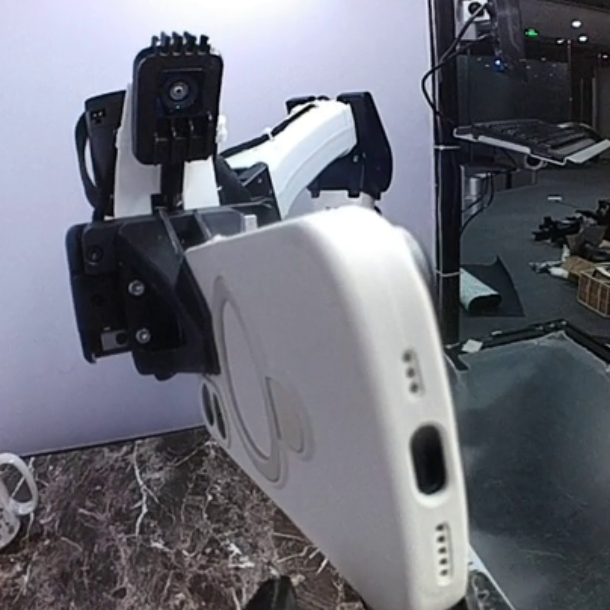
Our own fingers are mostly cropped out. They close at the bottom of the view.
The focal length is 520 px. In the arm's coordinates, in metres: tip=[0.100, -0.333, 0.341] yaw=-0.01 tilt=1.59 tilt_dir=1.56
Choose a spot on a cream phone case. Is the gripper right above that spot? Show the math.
Cream phone case: at (326, 400)
Going straight down, the gripper lands at: (376, 598)
Offset right in the picture ≈ -0.006 m
Offset up in the picture ≈ 0.006 m
Picture right, in the arm's axes = (cos(yaw), sin(yaw)) = (cos(-0.01), sin(-0.01)) = (1.000, -0.010)
Picture up, in the arm's axes = (-sin(yaw), cos(yaw)) = (0.010, 1.000)
Move = offset right × picture right + offset up × picture up = -0.006 × (1.000, -0.010) + 0.006 × (0.010, 1.000) = (-0.006, 0.006) m
Goal = tip + move = (0.100, -0.333) + (-0.006, 0.006) = (0.094, -0.327) m
Distance to move = √((-0.006)² + 0.006²) = 0.008 m
Lined up (within 0.02 m)? 0.008 < 0.02, so yes
